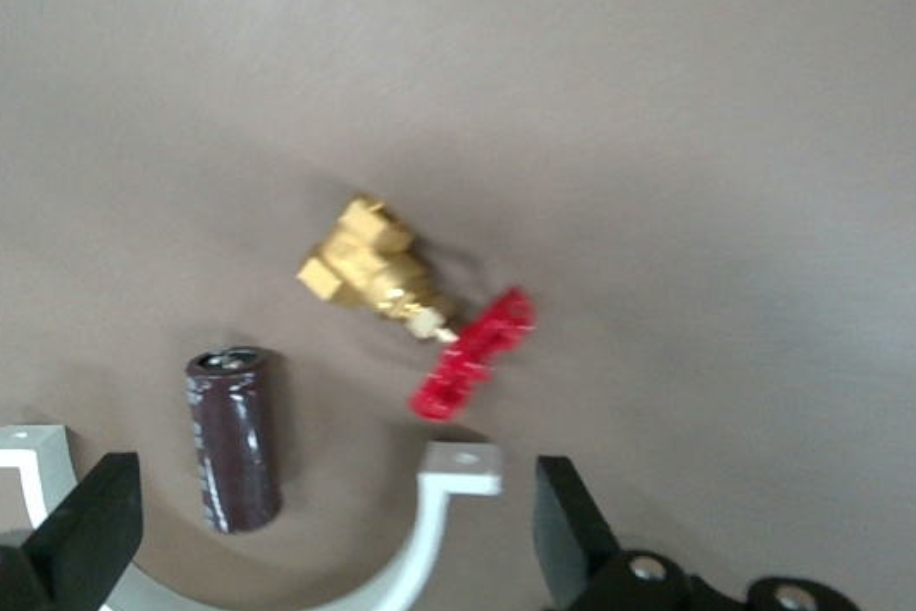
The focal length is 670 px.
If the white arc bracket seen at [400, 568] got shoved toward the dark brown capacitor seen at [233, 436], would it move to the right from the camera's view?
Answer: no
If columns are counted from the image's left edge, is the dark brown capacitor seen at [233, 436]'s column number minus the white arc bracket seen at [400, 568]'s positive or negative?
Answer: negative
